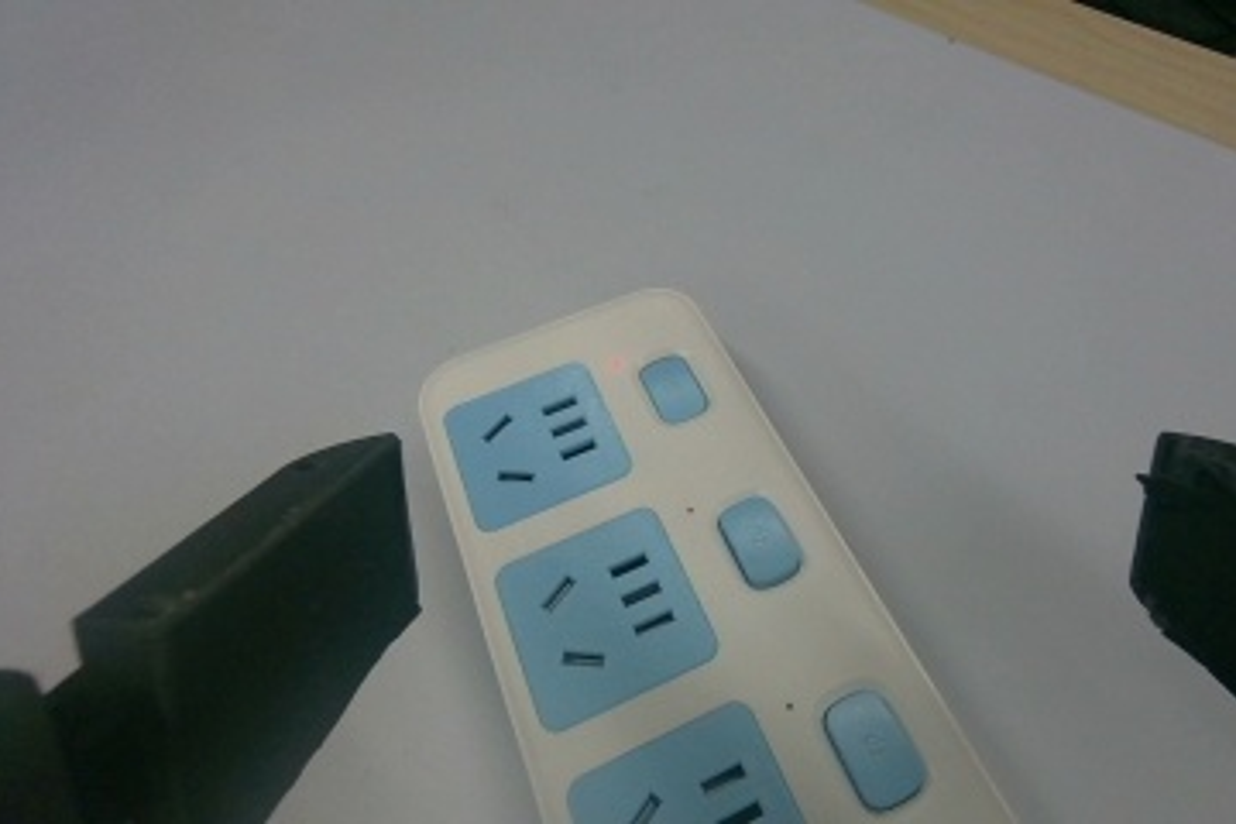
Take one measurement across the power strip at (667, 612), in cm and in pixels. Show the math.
Actual span ≈ 6.8 cm
Endpoints: (497, 675), (842, 548)
Apparent span = √((842 − 497)² + (675 − 548)²) = 368 px
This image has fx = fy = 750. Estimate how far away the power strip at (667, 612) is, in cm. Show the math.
Distance from the camera = focal length × actual span ÷ apparent span = 750 × 6.8 ÷ 368 = 13.9 cm
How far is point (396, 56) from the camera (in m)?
0.307
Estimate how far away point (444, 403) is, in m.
0.169
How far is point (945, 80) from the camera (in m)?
0.280
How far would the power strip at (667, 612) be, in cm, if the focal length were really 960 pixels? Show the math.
Distance from the camera = focal length × actual span ÷ apparent span = 960 × 6.8 ÷ 368 = 17.7 cm
